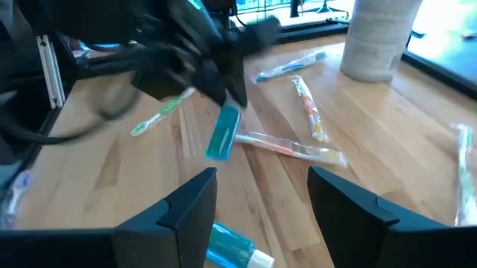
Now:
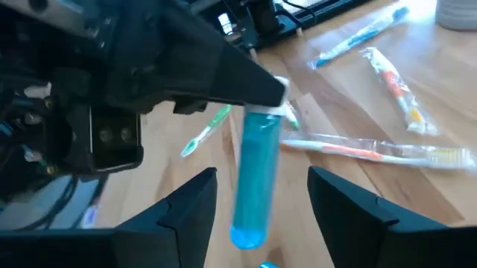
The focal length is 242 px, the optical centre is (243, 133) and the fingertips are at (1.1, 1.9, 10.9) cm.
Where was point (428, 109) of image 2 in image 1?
[326, 125]
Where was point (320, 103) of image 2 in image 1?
[256, 109]
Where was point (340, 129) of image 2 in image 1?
[268, 130]
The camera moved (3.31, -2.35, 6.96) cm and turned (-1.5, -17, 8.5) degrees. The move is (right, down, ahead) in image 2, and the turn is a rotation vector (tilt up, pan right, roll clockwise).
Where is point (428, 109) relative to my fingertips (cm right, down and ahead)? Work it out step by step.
In image 1: (326, 125)
Lens distortion: small, but the shift is too small to rely on once the turn is undone
Depth ≈ 26.5 cm
Right of the camera ≈ 20.6 cm
Down from the camera ≈ -2.7 cm
Offset = (right, down, depth) − fingertips = (20.6, -2.7, 26.5) − (1.1, 1.9, 10.9) = (19.5, -4.6, 15.6) cm
Would closing now pinch that exact spot? no
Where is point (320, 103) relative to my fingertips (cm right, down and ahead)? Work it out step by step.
In image 1: (256, 109)
Lens distortion: small
Corrected for the turn = (256, 109) rotated by (1.5, 17, -8.5) degrees = (327, 94)
Parallax in y = 94 − 103 = -9 px, too small to triangulate
Depth ≈ 34.0 cm
Right of the camera ≈ 11.0 cm
Down from the camera ≈ -4.3 cm
Offset = (right, down, depth) − fingertips = (11.0, -4.3, 34.0) − (1.1, 1.9, 10.9) = (9.9, -6.2, 23.1) cm
Would closing now pinch that exact spot? no
